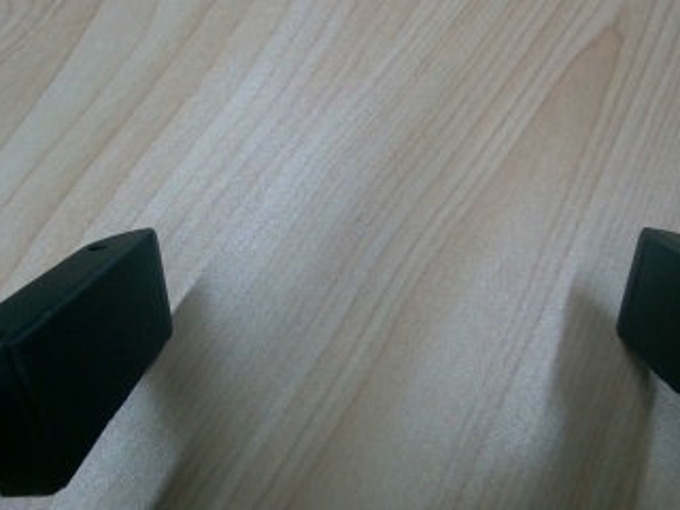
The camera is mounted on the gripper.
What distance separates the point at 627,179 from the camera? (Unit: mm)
about 107 mm
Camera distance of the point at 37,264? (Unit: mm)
about 105 mm
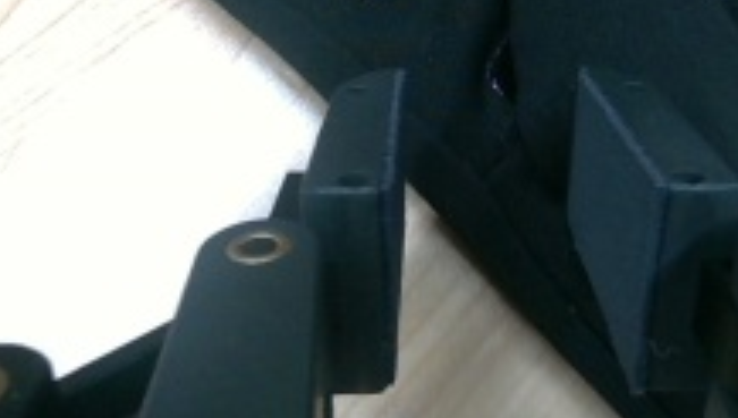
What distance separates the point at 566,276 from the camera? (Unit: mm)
about 110 mm
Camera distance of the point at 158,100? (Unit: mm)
about 131 mm
